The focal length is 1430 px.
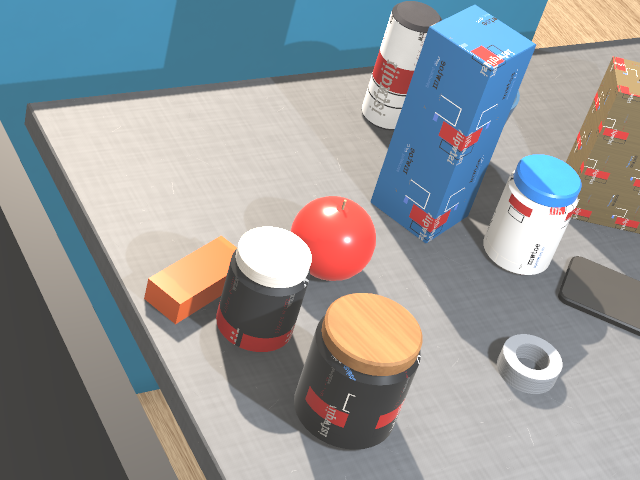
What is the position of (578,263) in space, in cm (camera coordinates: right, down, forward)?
(25.6, 2.3, 141.7)

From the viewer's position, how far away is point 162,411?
2.182 meters

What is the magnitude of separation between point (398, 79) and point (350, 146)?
0.085 meters

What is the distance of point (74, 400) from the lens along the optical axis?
25.23 inches

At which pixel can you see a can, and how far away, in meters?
[397,62], 1.463 meters

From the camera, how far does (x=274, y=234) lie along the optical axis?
3.977 ft

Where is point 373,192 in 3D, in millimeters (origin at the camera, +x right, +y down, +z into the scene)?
(53, -47, 1416)

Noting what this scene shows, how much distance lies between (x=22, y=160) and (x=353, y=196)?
0.522 metres

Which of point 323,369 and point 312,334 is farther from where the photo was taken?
point 312,334

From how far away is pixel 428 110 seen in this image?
1.328 m

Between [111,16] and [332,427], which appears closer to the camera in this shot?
[332,427]

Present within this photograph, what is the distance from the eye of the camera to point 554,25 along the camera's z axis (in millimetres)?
3308

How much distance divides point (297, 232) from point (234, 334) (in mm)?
124

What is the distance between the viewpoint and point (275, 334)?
1220mm

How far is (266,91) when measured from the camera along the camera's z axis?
152.4 cm

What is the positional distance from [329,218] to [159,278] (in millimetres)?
162

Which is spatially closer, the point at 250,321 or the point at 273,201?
the point at 250,321

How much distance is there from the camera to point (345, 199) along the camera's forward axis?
4.292 ft
